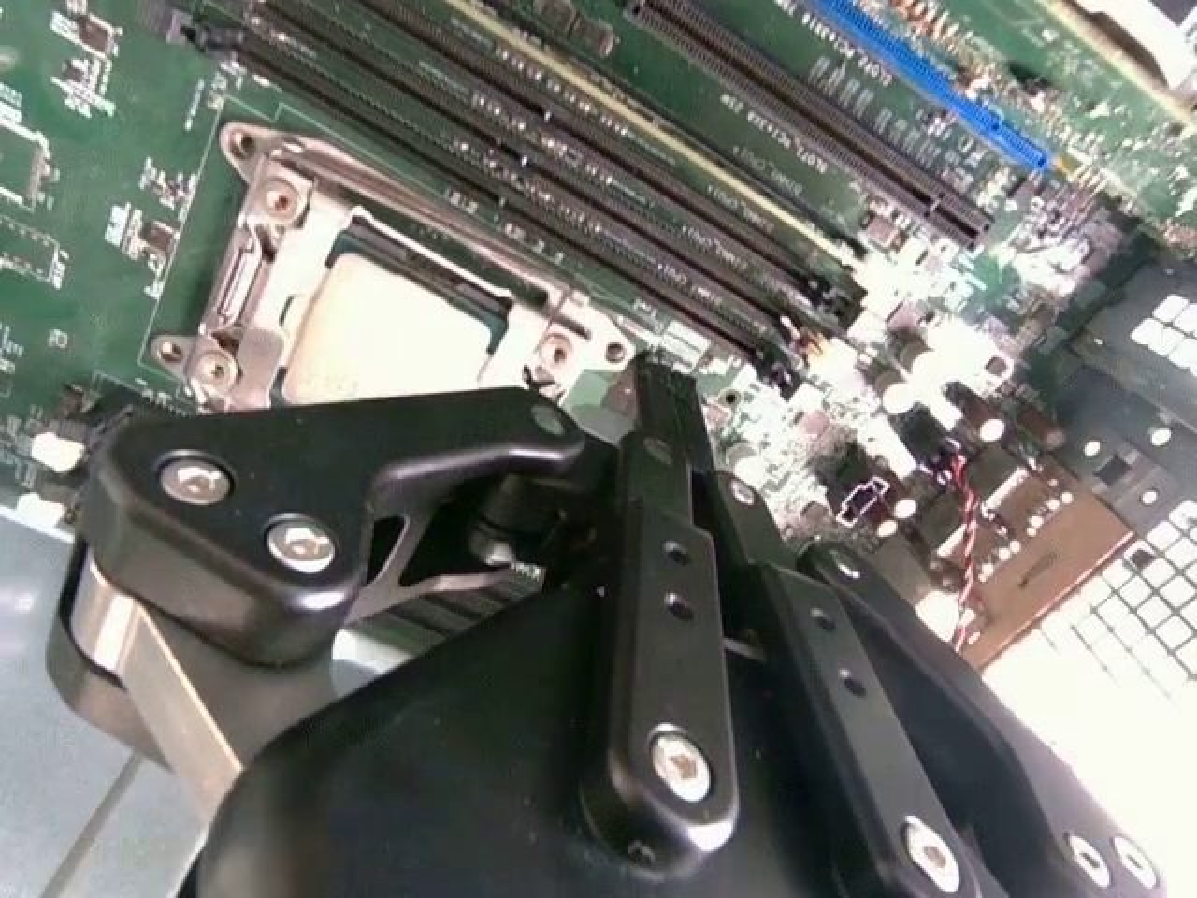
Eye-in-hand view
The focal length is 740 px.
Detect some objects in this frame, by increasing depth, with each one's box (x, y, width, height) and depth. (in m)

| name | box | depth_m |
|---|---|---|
| green motherboard | [0, 0, 1197, 533] | 0.163 |
| red wire | [952, 455, 28, 196] | 0.171 |

